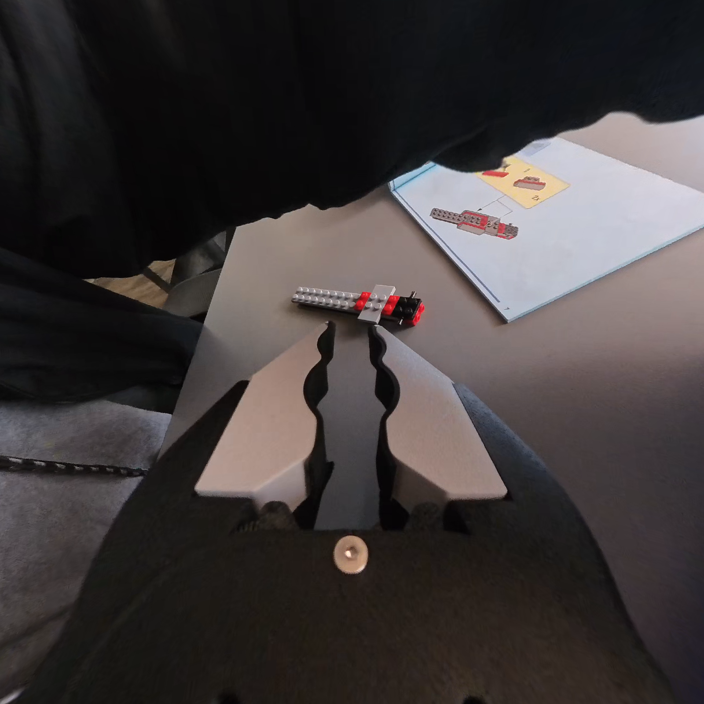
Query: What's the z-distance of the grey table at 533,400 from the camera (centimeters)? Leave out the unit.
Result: 14.9
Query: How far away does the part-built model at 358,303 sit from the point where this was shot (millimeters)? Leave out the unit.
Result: 221
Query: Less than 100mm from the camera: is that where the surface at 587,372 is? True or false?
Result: False
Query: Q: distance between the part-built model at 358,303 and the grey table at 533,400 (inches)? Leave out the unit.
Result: 5.0
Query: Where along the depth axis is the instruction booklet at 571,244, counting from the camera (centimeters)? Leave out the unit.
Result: 18.5
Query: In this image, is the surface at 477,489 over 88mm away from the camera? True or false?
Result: False
